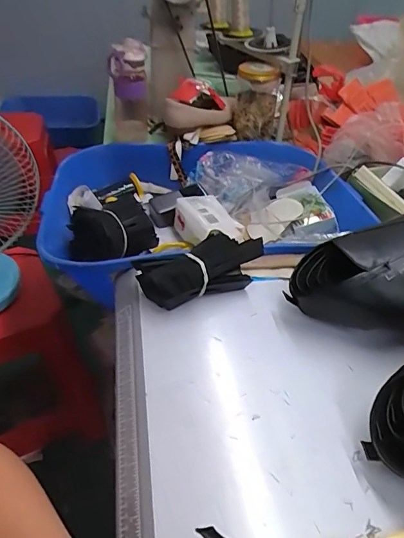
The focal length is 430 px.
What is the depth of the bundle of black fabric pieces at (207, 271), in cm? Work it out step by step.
Edge pixels: (140, 287), (263, 249)
True span ≈ 18.7 cm
Apparent span = sqrt((263 - 140)^2 + (287 - 249)^2) = 129 px
Distance from the camera = focal length * true span / apparent span = 430 * 18.7 / 129 = 62.3 cm
